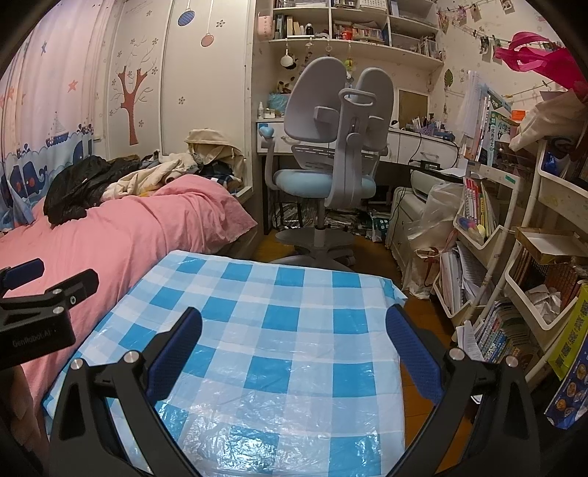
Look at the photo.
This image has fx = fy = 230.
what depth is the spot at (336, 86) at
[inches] 22.8 in
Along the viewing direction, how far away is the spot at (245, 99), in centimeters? 105.0 cm
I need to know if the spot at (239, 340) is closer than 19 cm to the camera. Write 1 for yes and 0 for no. 0
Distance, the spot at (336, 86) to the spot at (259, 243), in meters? 1.104 m
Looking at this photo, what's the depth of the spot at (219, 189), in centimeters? 84.6 cm
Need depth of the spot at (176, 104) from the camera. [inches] 43.8 in
